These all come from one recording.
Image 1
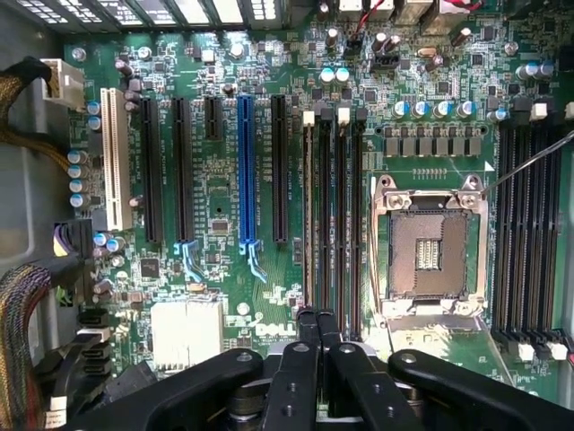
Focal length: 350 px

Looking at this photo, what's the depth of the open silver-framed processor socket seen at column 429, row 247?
Close to 229 millimeters.

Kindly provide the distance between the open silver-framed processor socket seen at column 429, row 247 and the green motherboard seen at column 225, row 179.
I get 139 millimeters.

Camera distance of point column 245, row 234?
Roughly 223 millimeters from the viewpoint.

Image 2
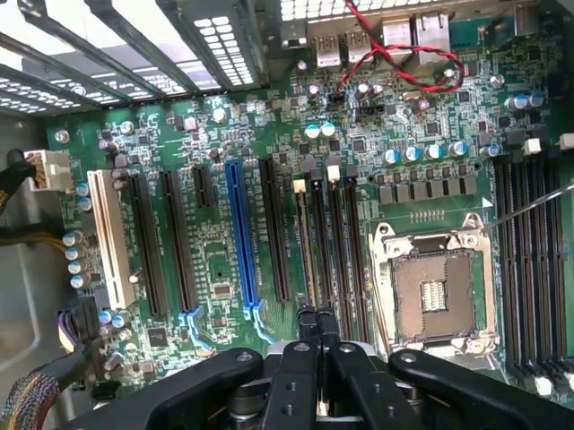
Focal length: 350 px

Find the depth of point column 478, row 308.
Approximately 227 millimeters.

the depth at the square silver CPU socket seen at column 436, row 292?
Roughly 226 millimeters from the viewpoint.

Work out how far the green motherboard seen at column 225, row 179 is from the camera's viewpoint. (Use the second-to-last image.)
That's 228 millimeters.

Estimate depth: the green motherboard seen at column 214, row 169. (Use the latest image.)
Roughly 222 millimeters.

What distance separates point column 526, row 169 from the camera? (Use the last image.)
215 millimeters or so.

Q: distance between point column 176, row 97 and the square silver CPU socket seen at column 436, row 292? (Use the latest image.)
Around 205 millimeters, point to point.

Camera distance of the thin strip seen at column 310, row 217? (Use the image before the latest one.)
The thin strip seen at column 310, row 217 sits about 227 millimeters away.

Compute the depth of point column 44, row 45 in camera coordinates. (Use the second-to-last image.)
I'd estimate 215 millimeters.

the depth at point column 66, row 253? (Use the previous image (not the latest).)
191 millimeters, roughly.

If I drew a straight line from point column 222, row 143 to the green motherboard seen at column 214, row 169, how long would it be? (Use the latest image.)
That's roughly 17 millimeters.

